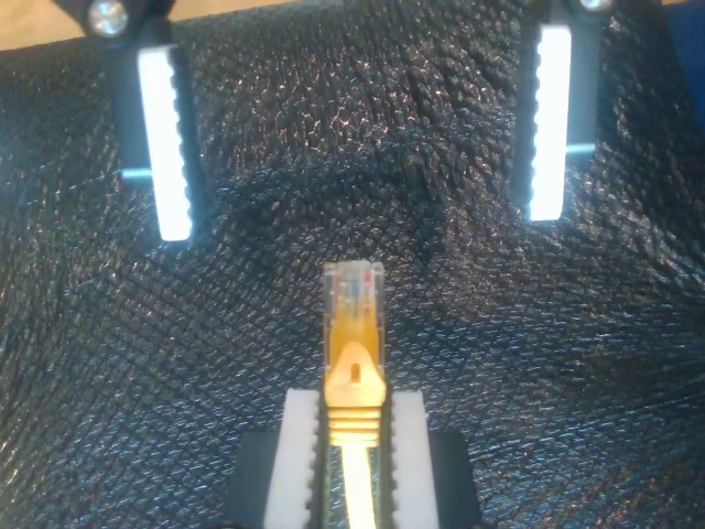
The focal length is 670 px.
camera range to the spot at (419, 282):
44.9 cm
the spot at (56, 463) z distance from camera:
43.4 cm
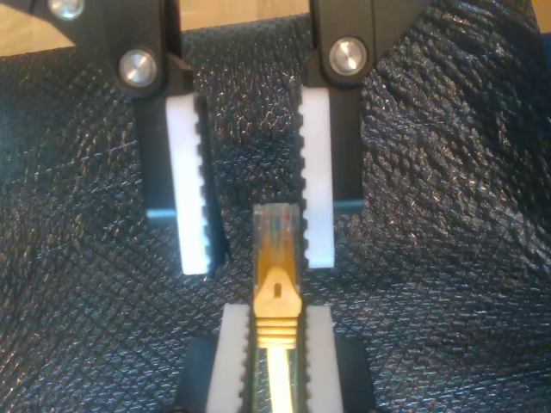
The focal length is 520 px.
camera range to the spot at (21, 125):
46.2 cm
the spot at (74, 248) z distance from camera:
43.7 cm
